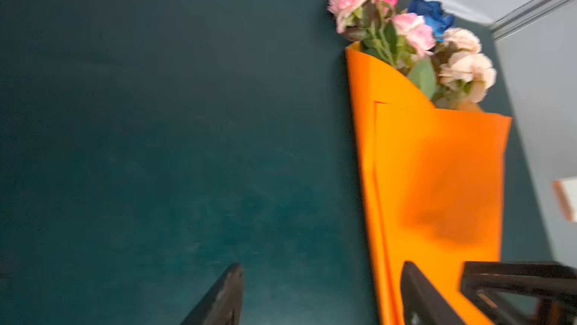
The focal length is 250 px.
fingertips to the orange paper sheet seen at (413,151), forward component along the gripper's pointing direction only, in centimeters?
19 cm
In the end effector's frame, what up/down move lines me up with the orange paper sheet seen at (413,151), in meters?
down 0.06 m
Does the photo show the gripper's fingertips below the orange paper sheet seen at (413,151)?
yes
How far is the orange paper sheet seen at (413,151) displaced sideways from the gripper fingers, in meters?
right 0.11 m
